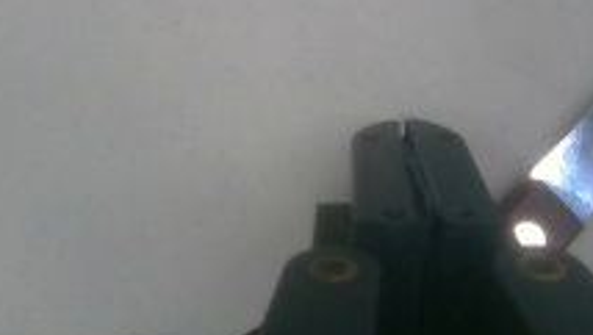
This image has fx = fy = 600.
Q1. Figure out whether pixel <572, 258> or pixel <90, 319> is nearer the camera.
1: pixel <90, 319>
2: pixel <572, 258>
A1. 2: pixel <572, 258>

Q2. Can you tell how far pixel <159, 317> is from the camera?
1: 12.3 cm
2: 24.3 cm
A2. 1: 12.3 cm

Q3. Tell me the distance between the camera and pixel <40, 78>.
1: 3.5 cm
2: 6.6 cm
3: 12.5 cm
A3. 3: 12.5 cm

Q4. Give me the depth of pixel <378, 156>.
1: 5.4 cm
2: 8.9 cm
A4. 2: 8.9 cm

